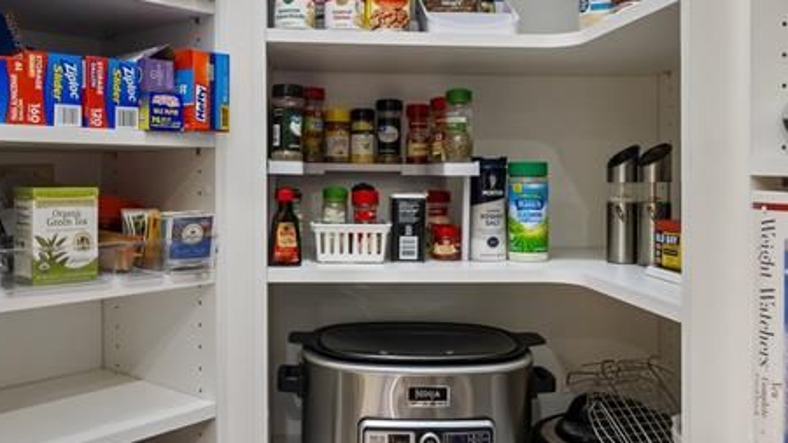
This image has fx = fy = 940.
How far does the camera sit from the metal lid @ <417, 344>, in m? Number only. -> 1.58
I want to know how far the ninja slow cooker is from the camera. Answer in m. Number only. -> 1.49
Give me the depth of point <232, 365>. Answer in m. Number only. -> 1.47
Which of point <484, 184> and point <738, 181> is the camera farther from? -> point <484, 184>
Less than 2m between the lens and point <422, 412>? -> Yes
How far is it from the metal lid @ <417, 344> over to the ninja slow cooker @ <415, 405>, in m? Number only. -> 0.12
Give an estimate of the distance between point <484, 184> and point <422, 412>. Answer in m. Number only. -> 0.40
